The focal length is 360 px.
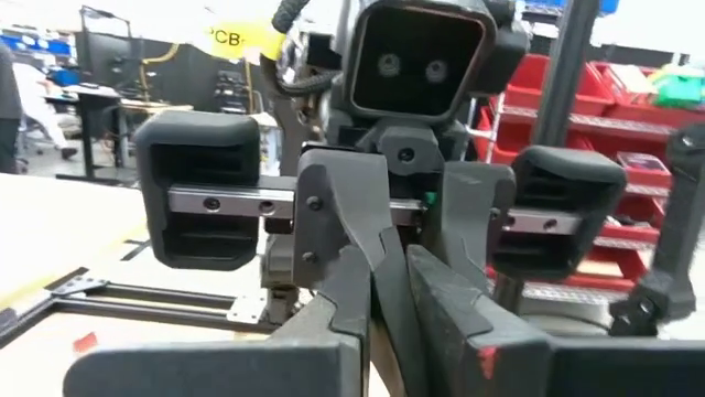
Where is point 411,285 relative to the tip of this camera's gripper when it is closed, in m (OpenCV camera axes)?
(0.004, 0.002, -0.020)

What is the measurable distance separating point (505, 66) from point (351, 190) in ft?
0.266

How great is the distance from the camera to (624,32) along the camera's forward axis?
76.79 inches

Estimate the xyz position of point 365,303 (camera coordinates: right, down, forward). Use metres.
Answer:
(0.002, 0.020, 0.070)

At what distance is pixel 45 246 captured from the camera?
68.1cm

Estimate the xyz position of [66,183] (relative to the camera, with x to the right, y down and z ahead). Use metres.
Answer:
(-0.858, -0.054, 1.048)

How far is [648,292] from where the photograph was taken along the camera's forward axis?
54.6 centimetres

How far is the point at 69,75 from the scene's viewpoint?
3.482 meters

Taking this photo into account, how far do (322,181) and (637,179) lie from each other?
2.167m

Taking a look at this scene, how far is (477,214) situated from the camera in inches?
4.82

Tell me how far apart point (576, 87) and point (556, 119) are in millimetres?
47

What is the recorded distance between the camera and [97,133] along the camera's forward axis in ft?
11.800

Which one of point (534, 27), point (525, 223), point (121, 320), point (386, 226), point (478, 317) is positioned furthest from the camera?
point (534, 27)

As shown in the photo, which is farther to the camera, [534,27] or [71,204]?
[534,27]

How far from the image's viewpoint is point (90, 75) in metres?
3.543

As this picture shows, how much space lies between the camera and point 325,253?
129mm

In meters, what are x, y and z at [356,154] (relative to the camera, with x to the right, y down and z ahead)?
(0.000, -0.017, 0.127)

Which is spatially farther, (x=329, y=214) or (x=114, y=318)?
(x=114, y=318)

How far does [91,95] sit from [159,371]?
4.205 m

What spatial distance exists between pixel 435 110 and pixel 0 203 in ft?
3.695

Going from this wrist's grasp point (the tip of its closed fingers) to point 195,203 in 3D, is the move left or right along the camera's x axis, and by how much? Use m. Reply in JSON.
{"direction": "left", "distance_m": 0.071}

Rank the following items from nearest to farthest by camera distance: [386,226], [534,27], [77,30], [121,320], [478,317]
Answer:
[478,317], [386,226], [121,320], [534,27], [77,30]

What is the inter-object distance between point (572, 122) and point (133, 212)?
72.76 inches

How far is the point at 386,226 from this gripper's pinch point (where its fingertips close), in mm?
11

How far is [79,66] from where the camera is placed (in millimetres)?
3485

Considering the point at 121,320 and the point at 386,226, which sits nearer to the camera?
the point at 386,226

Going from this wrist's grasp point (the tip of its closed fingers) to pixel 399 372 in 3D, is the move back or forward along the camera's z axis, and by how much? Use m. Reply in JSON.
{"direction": "back", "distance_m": 0.027}
